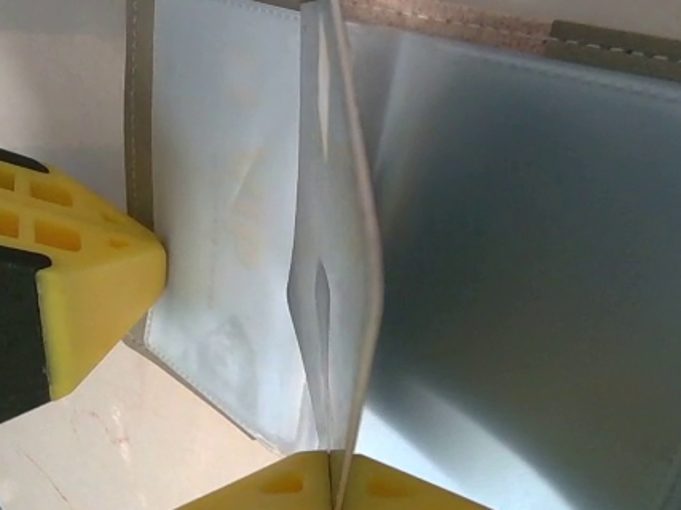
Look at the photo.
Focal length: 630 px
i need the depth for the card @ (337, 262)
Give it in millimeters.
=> 105 mm
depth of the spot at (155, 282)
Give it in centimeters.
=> 15.7 cm
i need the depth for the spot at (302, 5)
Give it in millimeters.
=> 124 mm
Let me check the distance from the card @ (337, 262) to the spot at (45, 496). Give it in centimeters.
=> 20.4 cm
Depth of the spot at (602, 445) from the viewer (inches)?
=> 3.9 in
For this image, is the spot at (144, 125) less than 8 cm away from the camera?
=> nope
